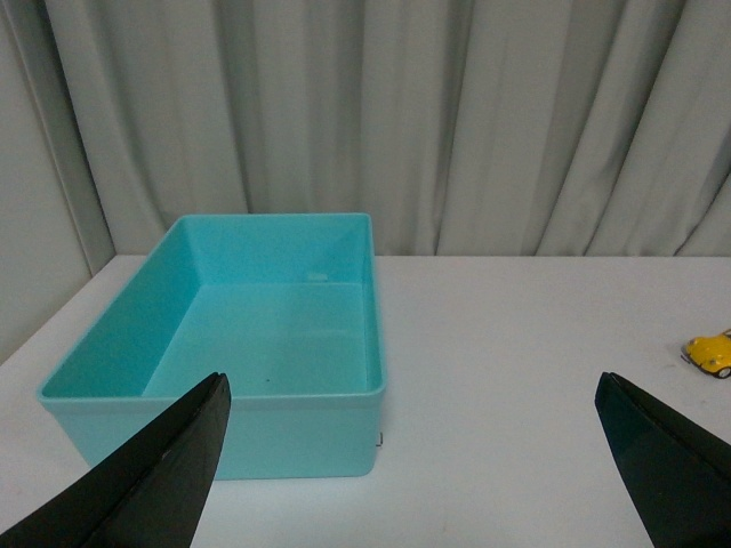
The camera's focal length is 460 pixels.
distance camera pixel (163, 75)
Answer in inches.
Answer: 21 inches
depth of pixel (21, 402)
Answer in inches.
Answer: 17 inches
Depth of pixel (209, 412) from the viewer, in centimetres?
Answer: 9 centimetres
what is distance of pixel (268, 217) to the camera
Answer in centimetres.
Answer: 56 centimetres
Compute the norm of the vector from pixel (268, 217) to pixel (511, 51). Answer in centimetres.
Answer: 34 centimetres
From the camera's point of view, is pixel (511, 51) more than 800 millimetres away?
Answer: no
